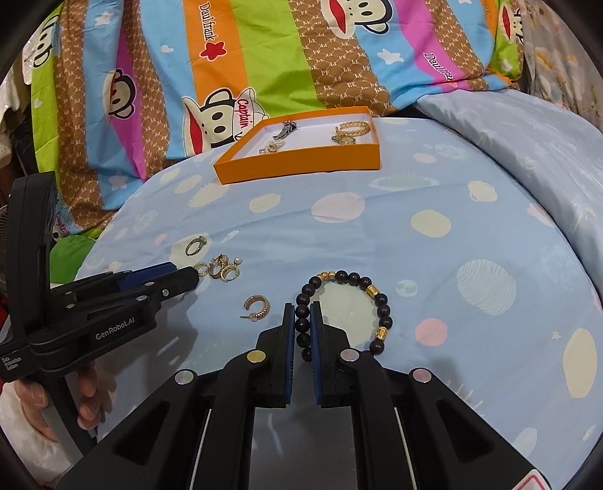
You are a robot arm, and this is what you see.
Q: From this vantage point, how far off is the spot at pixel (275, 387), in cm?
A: Maybe 7 centimeters.
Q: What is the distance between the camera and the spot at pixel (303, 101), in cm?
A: I'd estimate 45 centimeters.
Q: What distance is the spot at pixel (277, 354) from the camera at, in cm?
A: Approximately 8 centimeters.
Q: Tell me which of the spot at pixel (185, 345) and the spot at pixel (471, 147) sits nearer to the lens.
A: The spot at pixel (185, 345).
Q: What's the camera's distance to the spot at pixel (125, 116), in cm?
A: 47 centimeters.
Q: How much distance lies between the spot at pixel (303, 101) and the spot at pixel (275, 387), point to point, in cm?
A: Roughly 54 centimeters.
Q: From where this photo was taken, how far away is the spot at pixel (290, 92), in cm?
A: Somewhere near 44 centimeters.
